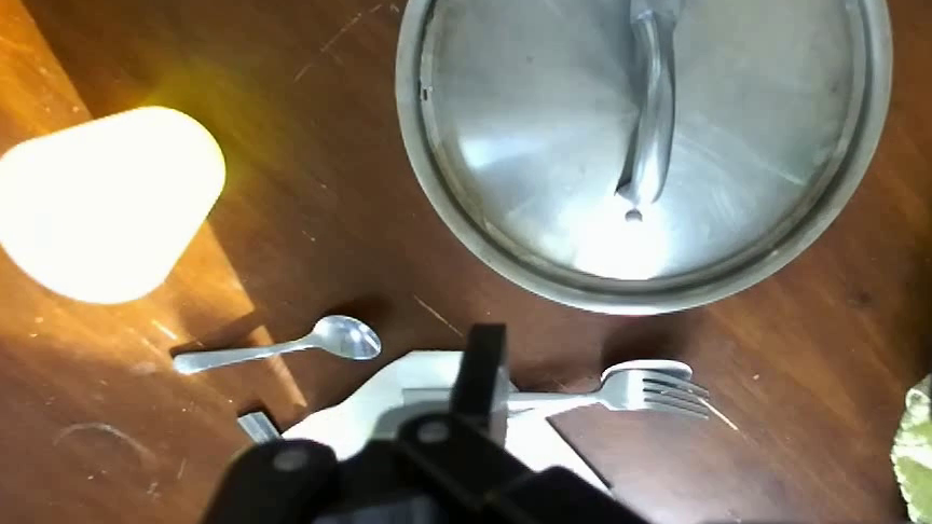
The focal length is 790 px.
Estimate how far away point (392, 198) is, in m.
0.42
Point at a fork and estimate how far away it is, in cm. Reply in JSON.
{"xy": [640, 391], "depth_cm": 46.8}
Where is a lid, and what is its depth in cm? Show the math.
Location: (549, 63)
Endpoints: (396, 92), (889, 92)
Size in the image = 889 − 396 = 493 px
Actual size ≈ 19.3 cm
Depth = focal length × actual size / size in the image = 790 × 19.3 / 493 = 30.9 cm
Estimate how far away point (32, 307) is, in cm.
45.7
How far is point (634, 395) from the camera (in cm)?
46.9
